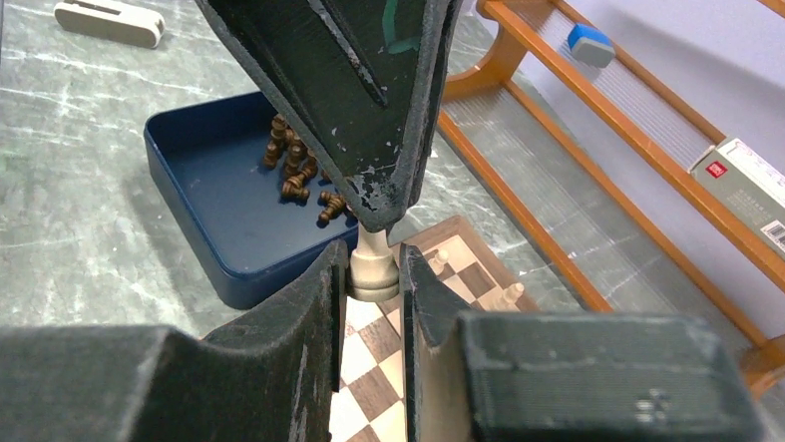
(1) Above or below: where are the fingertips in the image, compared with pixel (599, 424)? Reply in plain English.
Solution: In the image, the fingertips are above pixel (599, 424).
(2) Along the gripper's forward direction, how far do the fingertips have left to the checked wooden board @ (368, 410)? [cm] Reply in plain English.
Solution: The checked wooden board @ (368, 410) lies ahead of the gripper tips, along the gripper axis, by 0.5 centimetres.
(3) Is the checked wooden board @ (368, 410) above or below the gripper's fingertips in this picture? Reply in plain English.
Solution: In the picture, the checked wooden board @ (368, 410) is below the gripper's fingertips.
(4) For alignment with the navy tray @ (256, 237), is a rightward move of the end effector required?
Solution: No
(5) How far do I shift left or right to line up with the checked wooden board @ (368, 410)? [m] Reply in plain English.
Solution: The left-right offset of the checked wooden board @ (368, 410) with respect to the end effector is 0.012 metres to the left.
